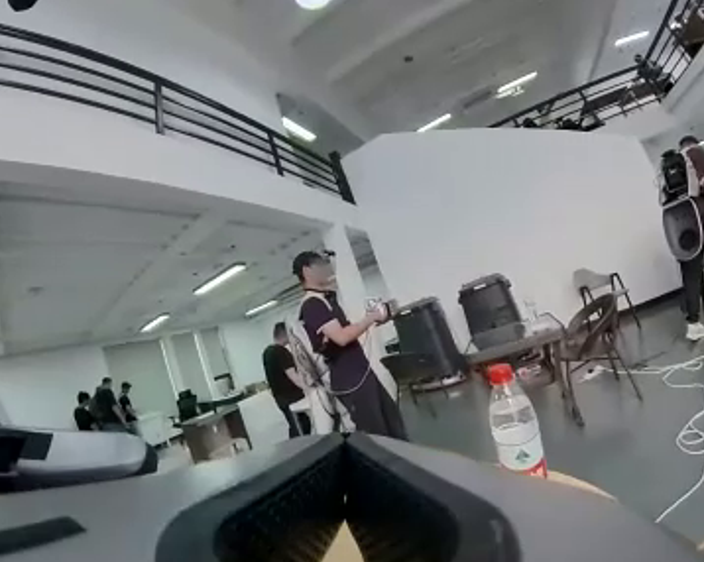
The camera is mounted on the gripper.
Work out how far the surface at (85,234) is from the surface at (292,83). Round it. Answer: Roughly 3.7 meters.
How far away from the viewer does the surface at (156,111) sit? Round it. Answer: About 2.0 meters from the camera.
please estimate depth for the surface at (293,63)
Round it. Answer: Roughly 4.5 meters from the viewpoint.
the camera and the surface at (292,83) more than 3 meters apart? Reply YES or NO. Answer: YES
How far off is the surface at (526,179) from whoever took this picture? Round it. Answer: I'd estimate 3.1 meters.
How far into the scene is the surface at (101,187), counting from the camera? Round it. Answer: Around 1.5 meters.
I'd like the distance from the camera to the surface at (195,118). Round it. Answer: Roughly 2.5 meters.
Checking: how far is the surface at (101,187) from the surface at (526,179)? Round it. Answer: roughly 4.0 meters
